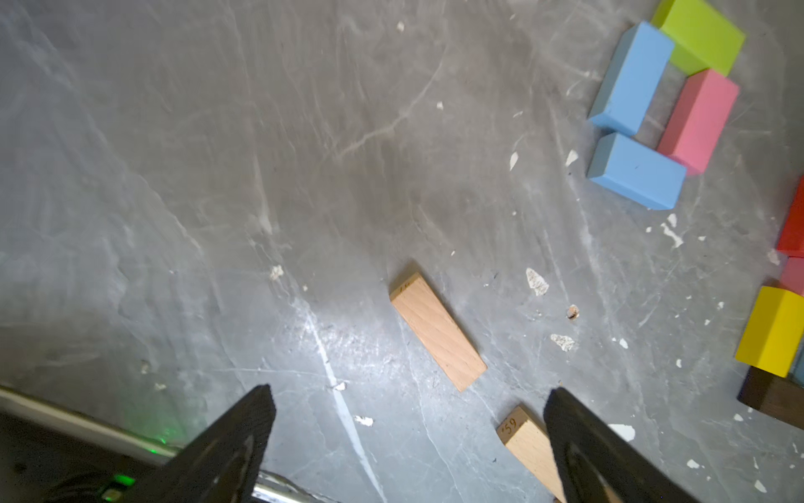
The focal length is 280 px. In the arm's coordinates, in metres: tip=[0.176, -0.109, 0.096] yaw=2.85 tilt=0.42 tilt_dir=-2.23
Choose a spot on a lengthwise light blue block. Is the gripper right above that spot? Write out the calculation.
Lengthwise light blue block: pixel (643, 51)
Going straight down, the gripper lands at: (381, 312)
Offset right in the image ≈ 0.172 m
Offset up in the image ≈ 0.162 m
Image right, in the arm's axes = (cos(yaw), sin(yaw)) = (cos(2.85), sin(2.85)) = (-0.958, 0.287)
Image up, in the arm's axes = (-sin(yaw), cos(yaw)) = (-0.287, -0.958)
Move = offset right × image right + offset up × image up = 0.172 × (-0.958, 0.287) + 0.162 × (-0.287, -0.958) = (-0.211, -0.106) m
Target = tip + move = (0.176, -0.109) + (-0.211, -0.106) = (-0.035, -0.215) m
Distance to move = √((-0.211)² + (-0.106)²) = 0.236 m
Lined up (within 0.02 m)? 0.236 ≥ 0.02, so no
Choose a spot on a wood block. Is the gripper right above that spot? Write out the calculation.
Wood block: pixel (414, 299)
Going straight down, the gripper lands at: (381, 312)
Offset right in the image ≈ 0.019 m
Offset up in the image ≈ 0.012 m
Image right, in the arm's axes = (cos(yaw), sin(yaw)) = (cos(2.85), sin(2.85)) = (-0.958, 0.287)
Image up, in the arm's axes = (-sin(yaw), cos(yaw)) = (-0.287, -0.958)
Move = offset right × image right + offset up × image up = 0.019 × (-0.958, 0.287) + 0.012 × (-0.287, -0.958) = (-0.022, -0.006) m
Target = tip + move = (0.176, -0.109) + (-0.022, -0.006) = (0.154, -0.115) m
Distance to move = √((-0.022)² + (-0.006)²) = 0.023 m
Lined up (within 0.02 m)? 0.023 ≥ 0.02, so no
